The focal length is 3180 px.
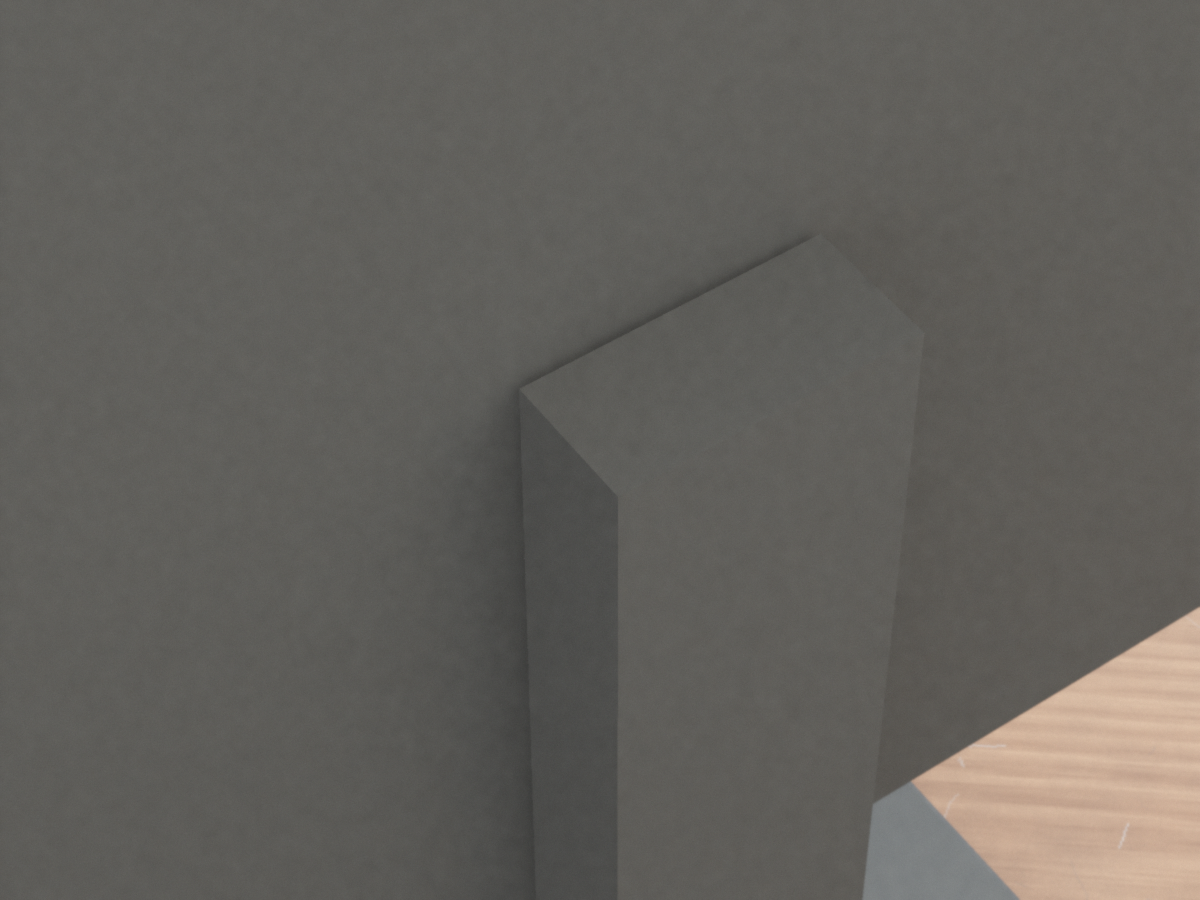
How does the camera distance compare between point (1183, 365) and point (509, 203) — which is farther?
point (1183, 365)

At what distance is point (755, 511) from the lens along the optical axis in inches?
18.60

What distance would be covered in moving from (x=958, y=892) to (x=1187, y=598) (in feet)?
0.358

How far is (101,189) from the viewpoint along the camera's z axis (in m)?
0.386

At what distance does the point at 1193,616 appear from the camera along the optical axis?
78.7 centimetres

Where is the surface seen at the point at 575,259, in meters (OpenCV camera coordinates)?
(-0.003, -0.027, 0.452)

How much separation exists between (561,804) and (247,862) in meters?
0.056

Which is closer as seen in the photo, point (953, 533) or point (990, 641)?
point (953, 533)

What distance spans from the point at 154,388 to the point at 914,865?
35.4 centimetres

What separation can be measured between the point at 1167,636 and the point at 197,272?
0.428 m

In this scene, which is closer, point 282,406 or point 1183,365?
point 282,406

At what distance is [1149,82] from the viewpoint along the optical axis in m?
0.512

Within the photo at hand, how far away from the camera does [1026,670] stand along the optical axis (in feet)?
2.053

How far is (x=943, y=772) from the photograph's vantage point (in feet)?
2.483

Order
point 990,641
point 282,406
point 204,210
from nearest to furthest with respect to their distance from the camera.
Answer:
1. point 204,210
2. point 282,406
3. point 990,641

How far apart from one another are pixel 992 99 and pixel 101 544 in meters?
0.155

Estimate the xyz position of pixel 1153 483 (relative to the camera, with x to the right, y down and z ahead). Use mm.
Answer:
(105, 6, 606)

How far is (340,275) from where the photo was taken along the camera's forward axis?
423 mm

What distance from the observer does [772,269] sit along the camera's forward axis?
477mm

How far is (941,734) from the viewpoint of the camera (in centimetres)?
62.2

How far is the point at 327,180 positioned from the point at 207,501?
0.176 ft

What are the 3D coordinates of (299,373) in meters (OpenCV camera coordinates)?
(-0.041, -0.010, 0.431)

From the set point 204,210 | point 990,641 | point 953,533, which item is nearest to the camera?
point 204,210
